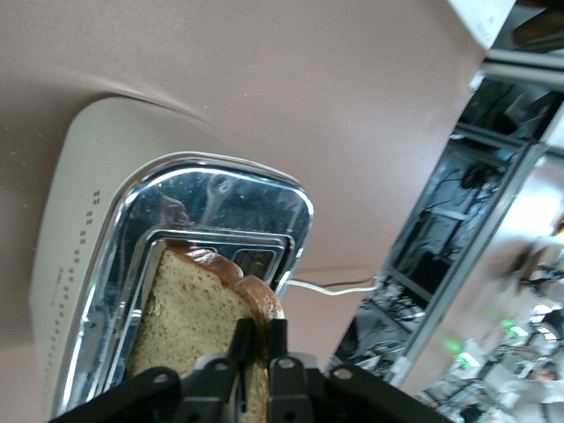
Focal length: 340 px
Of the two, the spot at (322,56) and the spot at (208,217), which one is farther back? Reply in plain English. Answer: For the spot at (322,56) versus the spot at (208,217), the deeper object is the spot at (322,56).
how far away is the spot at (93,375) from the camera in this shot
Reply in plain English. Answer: The spot at (93,375) appears at a camera distance of 20.5 centimetres.
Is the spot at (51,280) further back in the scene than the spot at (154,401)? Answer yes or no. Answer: yes
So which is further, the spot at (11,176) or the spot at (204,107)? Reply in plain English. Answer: Measured from the camera, the farther of the spot at (11,176) and the spot at (204,107) is the spot at (204,107).
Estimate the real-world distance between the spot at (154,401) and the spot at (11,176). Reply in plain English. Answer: Measured point to point, the spot at (154,401) and the spot at (11,176) are 27.9 centimetres apart.
